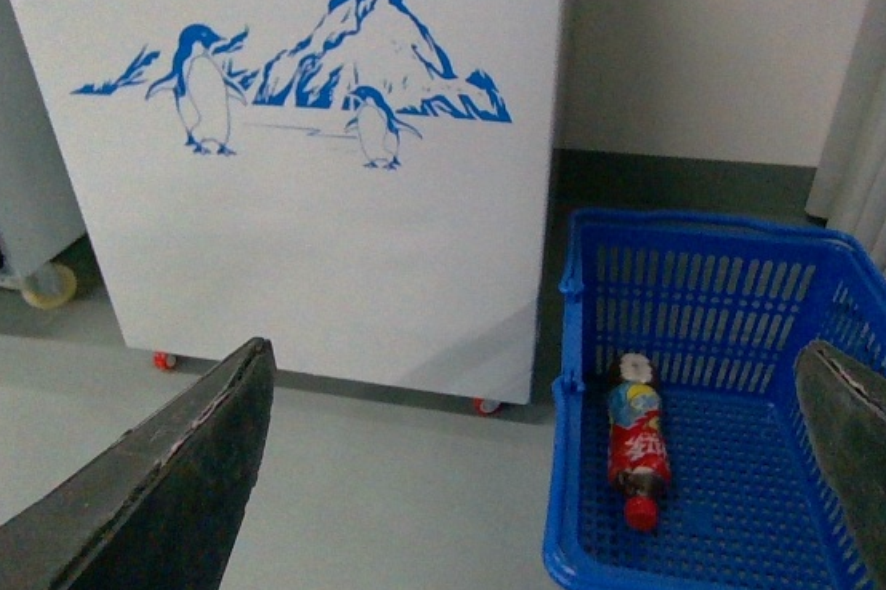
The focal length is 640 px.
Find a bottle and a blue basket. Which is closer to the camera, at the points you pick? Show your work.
Bottle: pixel (640, 467), depth ≈ 69.5 cm
Blue basket: pixel (718, 296), depth ≈ 77.5 cm
Compare the depths: 69.5 < 77.5
Closer: bottle
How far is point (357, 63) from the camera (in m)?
0.594
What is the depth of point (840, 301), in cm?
70.5
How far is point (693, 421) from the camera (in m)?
0.796
